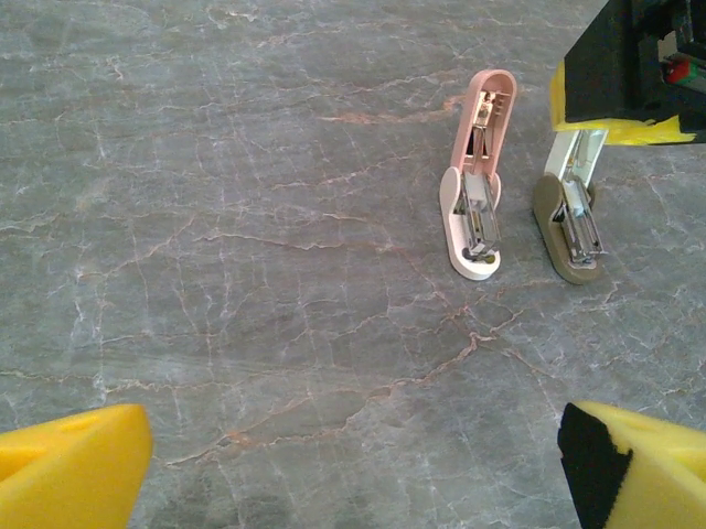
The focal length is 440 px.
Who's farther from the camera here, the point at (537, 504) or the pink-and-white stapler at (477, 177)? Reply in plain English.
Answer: Comparing how far the point at (537, 504) and the pink-and-white stapler at (477, 177) are from the camera, the farther is the pink-and-white stapler at (477, 177).
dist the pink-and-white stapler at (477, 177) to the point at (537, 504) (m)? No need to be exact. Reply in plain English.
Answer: The straight-line distance between the pink-and-white stapler at (477, 177) and the point at (537, 504) is 0.17m.
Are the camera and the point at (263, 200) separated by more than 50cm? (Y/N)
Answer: N
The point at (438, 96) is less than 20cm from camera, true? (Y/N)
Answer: N
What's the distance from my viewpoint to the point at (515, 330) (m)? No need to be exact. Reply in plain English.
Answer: The point at (515, 330) sits 0.23m from the camera.
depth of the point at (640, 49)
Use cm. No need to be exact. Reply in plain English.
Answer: The camera is separated from the point at (640, 49) by 18cm.
